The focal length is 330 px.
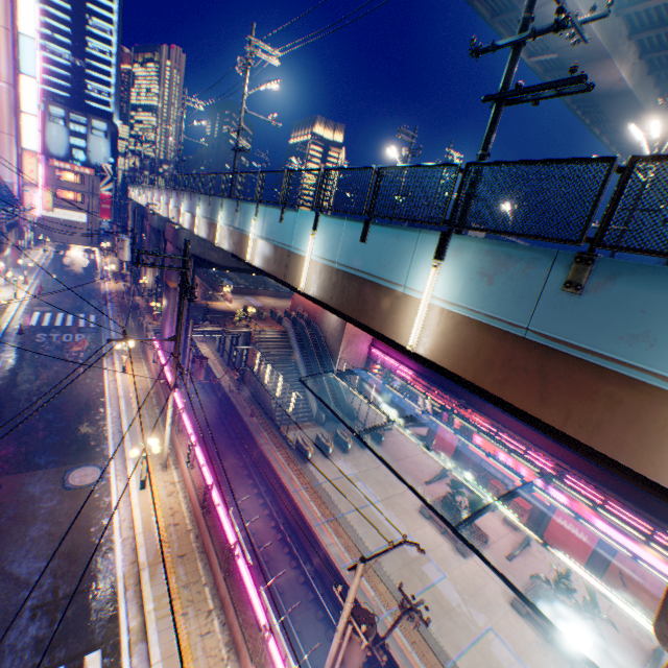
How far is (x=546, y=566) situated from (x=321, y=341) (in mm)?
26960

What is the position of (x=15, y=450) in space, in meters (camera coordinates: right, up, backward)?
(-13.53, -4.94, -14.17)

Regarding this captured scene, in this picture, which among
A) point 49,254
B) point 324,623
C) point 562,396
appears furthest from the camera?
point 49,254

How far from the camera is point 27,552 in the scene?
10562mm

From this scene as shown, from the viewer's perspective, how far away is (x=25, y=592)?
957 centimetres

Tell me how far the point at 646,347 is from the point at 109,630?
1382 cm

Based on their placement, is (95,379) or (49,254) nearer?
(95,379)

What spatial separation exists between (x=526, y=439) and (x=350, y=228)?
23.6m

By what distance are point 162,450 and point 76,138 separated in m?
91.1

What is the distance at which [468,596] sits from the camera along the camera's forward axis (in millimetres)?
18797

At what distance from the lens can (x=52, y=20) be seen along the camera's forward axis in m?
66.7

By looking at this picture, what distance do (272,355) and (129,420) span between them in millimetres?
17885

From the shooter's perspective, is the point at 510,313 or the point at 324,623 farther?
the point at 324,623

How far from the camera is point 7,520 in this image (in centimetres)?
1137

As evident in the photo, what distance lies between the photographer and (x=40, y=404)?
56.6 feet

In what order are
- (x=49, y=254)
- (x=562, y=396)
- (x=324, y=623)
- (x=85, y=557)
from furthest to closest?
1. (x=49, y=254)
2. (x=324, y=623)
3. (x=85, y=557)
4. (x=562, y=396)

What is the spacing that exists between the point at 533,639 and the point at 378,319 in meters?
20.8

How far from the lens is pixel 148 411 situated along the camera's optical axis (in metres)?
18.3

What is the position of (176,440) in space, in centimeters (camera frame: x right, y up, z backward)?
(-740, -504, -1573)

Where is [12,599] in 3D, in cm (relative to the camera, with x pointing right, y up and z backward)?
(-901, -743, -934)

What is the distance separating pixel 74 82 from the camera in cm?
7138

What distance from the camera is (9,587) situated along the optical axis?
9609 millimetres
